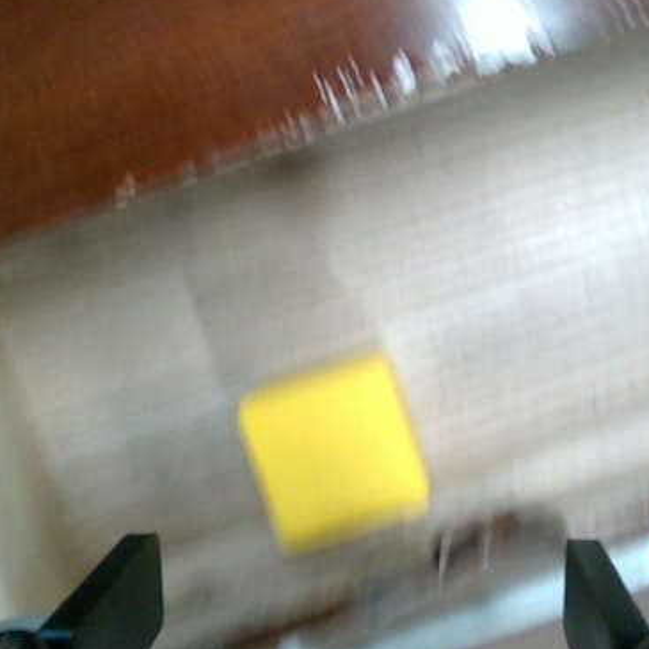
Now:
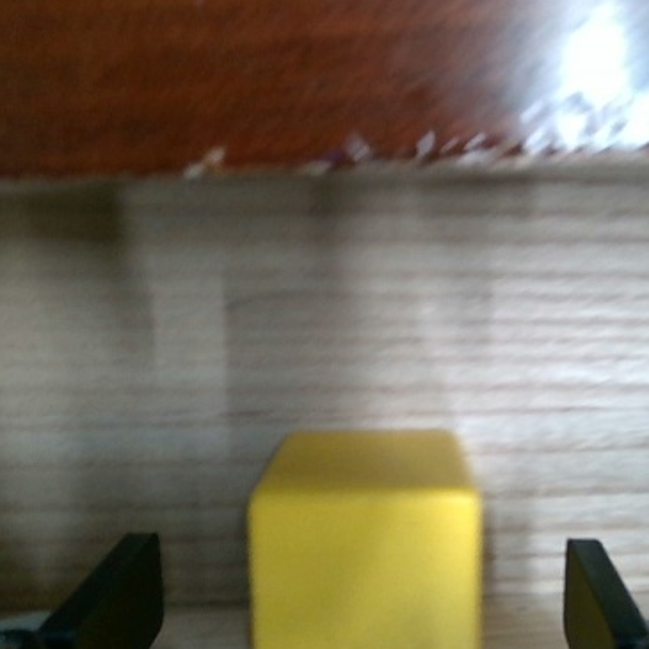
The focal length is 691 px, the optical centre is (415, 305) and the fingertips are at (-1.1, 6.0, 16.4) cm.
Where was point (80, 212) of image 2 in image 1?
[75, 268]
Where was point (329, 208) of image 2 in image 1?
[240, 208]
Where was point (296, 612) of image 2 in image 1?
[294, 486]
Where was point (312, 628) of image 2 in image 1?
[307, 491]
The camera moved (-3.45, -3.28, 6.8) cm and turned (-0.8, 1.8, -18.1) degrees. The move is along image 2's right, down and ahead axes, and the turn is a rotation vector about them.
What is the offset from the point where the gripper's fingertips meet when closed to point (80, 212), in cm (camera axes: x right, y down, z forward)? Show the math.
Match in image 1: (75, 268)
Lens distortion: small
Corrected for the turn = (75, 268) rotated by (0.8, -1.8, 18.1) degrees = (78, 149)
Shift in y = 149 - 212 = -63 px
Pixels from centre = 149 - 305 = -156 px
Depth = (focal length * move down - pixels from centre * move ahead) / shift = (691 * (-3.28) - (-156) * 6.8) / (-63) = (-2266.48 - (-1060.8)) / (-63) = -1205.68 / (-63) = 19.1 cm
Right of the camera = (x - centre x) * depth / focal length = (80 - 415) * 19.1 / 691 = -9.3 cm
Down from the camera = (y - centre y) * depth / focal length = (212 - 305) * 19.1 / 691 = -2.6 cm
From the fingertips = (right, down, depth) - fingertips = (-9.3, -2.6, 19.1) - (-1.1, 6.0, 16.4) = (-8.2, -8.6, 2.7) cm
Would the fingertips close on that exact spot? no
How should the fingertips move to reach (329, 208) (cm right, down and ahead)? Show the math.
Match in image 1: (240, 208)
Lens distortion: small
Corrected for the turn = (240, 208) rotated by (0.8, -1.8, 18.1) degrees = (257, 144)
Shift in x = 257 - 329 = -72 px
Pixels from centre = 257 - 415 = -158 px
Depth = (focal length * move right - pixels from centre * move ahead) / shift = (691 * (-3.45) - (-158) * 6.8) / (-72) = (-2383.95 - (-1074.4)) / (-72) = -1309.55 / (-72) = 18.2 cm
Right of the camera = (x - centre x) * depth / focal length = (329 - 415) * 18.2 / 691 = -2.3 cm
Down from the camera = (y - centre y) * depth / focal length = (208 - 305) * 18.2 / 691 = -2.6 cm
From the fingertips = (right, down, depth) - fingertips = (-2.3, -2.6, 18.2) - (-1.1, 6.0, 16.4) = (-1.2, -8.6, 1.8) cm
Would the fingertips close on that exact spot? no
